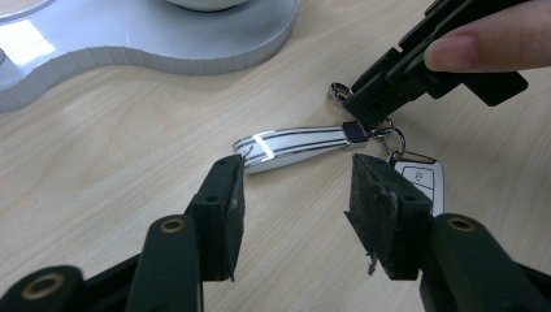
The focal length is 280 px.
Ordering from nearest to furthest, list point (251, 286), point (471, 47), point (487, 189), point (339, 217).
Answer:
1. point (471, 47)
2. point (251, 286)
3. point (339, 217)
4. point (487, 189)

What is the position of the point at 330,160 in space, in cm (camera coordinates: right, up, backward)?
(3.6, -0.3, -18.4)

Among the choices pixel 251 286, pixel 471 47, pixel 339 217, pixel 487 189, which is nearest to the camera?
pixel 471 47

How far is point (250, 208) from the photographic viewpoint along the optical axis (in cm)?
16.1

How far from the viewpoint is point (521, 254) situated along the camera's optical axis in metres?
0.178

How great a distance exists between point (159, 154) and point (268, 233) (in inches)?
3.09

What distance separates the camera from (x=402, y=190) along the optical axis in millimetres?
75

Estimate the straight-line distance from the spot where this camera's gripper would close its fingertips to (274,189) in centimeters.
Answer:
5.7

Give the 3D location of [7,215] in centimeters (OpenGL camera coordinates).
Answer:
(-13.3, -2.9, -13.8)

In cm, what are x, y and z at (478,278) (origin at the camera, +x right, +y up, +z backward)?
(3.7, -2.2, -5.1)

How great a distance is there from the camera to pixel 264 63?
0.209 metres

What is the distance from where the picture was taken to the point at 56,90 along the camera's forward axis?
0.560 feet

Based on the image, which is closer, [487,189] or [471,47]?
[471,47]

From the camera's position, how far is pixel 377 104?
0.570 feet

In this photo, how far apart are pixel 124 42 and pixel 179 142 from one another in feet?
0.246

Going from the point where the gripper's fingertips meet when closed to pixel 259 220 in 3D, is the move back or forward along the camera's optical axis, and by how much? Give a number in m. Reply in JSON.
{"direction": "forward", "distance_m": 0.046}

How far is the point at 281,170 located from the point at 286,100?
54mm

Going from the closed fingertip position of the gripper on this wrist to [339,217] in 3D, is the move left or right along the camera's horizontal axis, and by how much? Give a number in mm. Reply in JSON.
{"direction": "right", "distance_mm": 29}

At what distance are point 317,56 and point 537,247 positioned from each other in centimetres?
19.8

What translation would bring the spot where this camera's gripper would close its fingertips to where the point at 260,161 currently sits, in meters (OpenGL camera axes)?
(-0.018, 0.004, -0.049)

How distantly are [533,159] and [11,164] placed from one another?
0.345 meters

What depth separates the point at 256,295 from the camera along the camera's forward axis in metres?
0.142

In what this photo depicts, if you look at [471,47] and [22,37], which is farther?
[22,37]

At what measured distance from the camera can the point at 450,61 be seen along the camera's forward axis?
0.112 meters

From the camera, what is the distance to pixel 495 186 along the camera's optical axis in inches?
7.78

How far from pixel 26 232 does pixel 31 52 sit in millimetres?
104

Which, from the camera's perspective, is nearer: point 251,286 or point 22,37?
point 251,286
